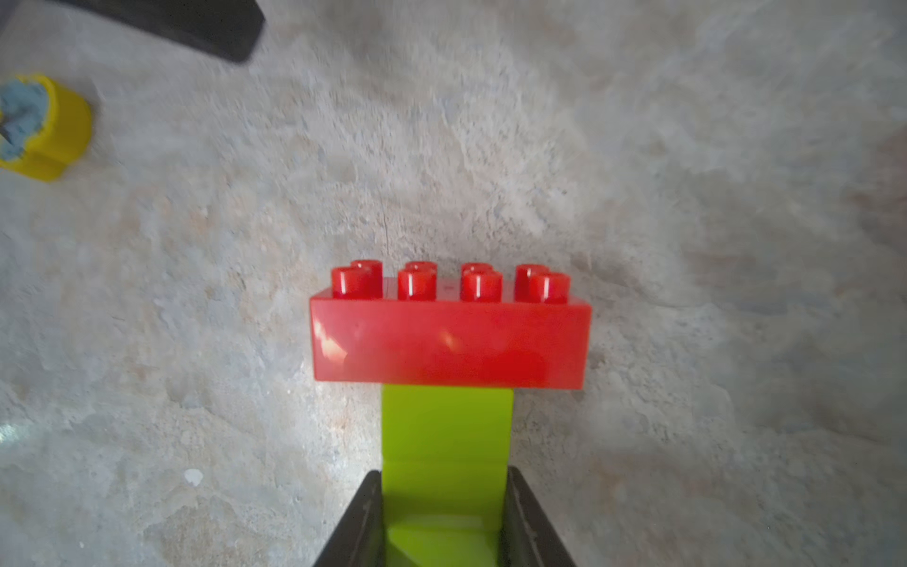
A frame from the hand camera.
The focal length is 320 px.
<question>Are the gripper fingertips closer than 62mm to the lime-green stem located at (447,427)?
(A) Yes
(B) No</question>
<answer>(A) Yes</answer>
